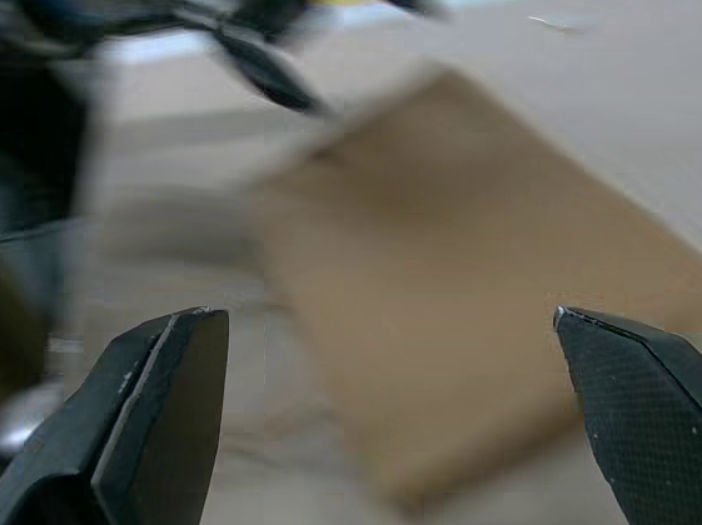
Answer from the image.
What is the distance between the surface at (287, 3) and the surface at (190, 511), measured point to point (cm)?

Just about 23.9 cm.

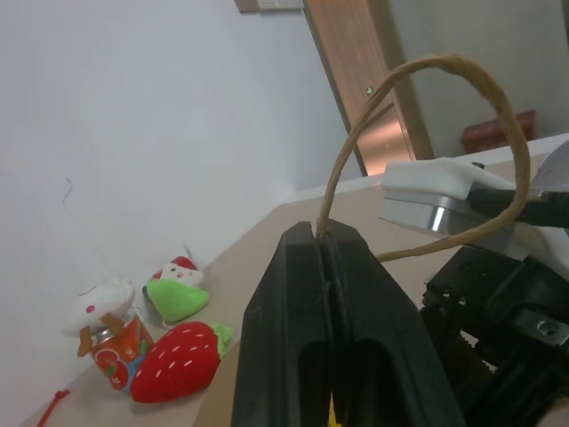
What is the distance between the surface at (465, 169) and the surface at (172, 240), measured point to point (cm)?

Just about 62.2 cm.

